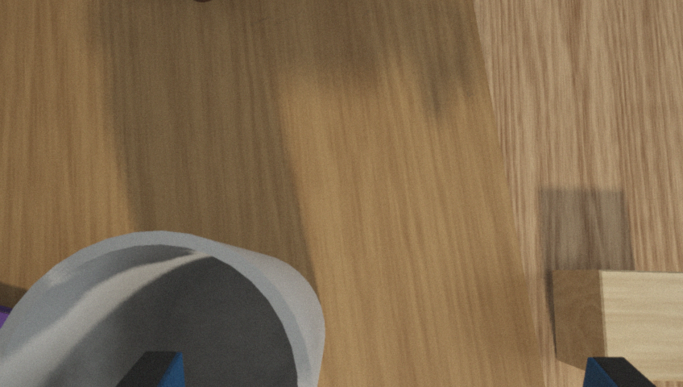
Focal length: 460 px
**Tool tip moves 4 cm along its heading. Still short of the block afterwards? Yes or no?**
Yes.

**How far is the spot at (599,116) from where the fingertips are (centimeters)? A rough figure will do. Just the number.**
18

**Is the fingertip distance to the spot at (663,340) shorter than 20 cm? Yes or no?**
Yes.

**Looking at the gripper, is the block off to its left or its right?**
right

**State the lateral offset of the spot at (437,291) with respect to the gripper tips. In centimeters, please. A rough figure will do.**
3 to the right

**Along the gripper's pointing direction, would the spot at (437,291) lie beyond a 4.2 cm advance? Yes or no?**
Yes.

